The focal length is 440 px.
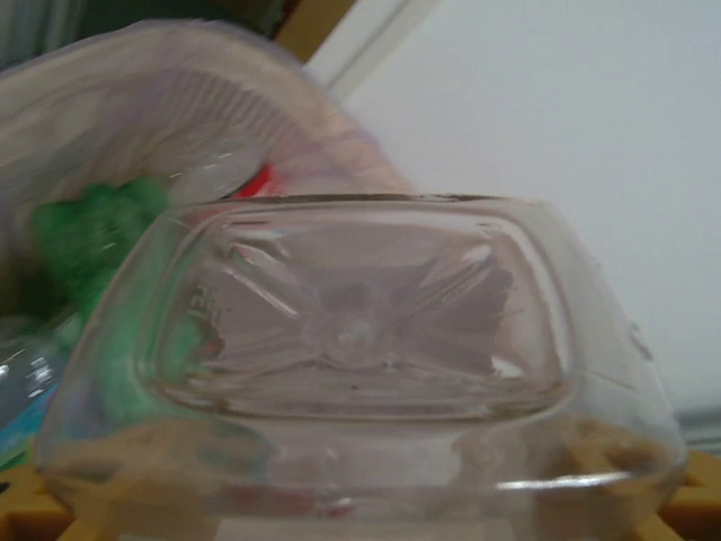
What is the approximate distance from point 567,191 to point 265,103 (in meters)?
0.468

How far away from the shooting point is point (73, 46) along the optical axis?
0.515 feet

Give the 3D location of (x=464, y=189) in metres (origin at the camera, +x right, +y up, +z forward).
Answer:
(0.152, 0.109, 0.615)

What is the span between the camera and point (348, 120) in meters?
0.254

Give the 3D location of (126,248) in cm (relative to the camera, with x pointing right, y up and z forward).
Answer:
(-10.3, 0.9, 19.7)

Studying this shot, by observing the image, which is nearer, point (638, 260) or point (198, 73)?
point (198, 73)

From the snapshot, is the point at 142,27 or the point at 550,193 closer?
the point at 142,27

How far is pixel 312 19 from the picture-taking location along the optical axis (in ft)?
1.608

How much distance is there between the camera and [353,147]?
0.850 feet

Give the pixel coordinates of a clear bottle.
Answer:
(361, 327)

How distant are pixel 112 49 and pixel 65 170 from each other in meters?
0.053

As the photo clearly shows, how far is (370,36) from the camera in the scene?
49.5 centimetres

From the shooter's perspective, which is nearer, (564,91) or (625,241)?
(564,91)

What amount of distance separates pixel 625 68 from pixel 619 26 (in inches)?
1.77

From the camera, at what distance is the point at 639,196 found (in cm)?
55.9

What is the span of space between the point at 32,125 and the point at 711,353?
0.947 m

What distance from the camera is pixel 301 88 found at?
24.1 centimetres

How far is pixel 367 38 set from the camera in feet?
1.631
